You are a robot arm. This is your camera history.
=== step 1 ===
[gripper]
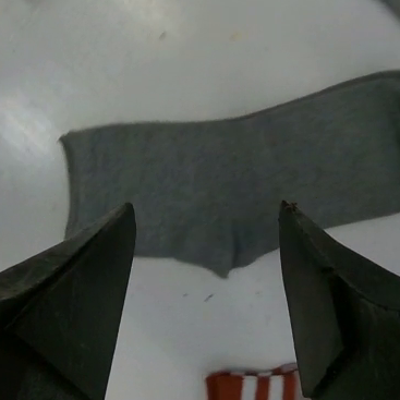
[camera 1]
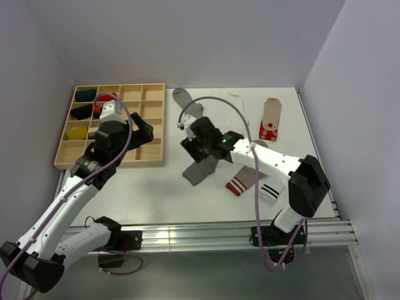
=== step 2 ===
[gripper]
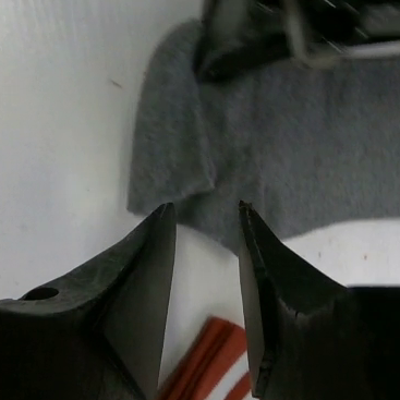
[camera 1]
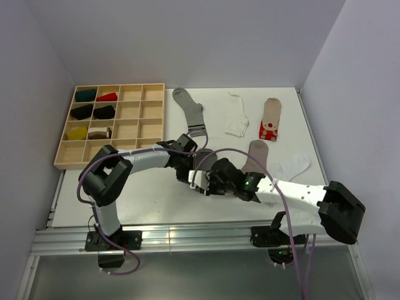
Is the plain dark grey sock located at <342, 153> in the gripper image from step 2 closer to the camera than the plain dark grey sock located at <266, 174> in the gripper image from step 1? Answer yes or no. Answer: yes
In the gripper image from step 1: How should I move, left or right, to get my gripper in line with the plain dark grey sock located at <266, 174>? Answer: right
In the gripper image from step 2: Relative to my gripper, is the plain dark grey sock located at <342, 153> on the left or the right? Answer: right
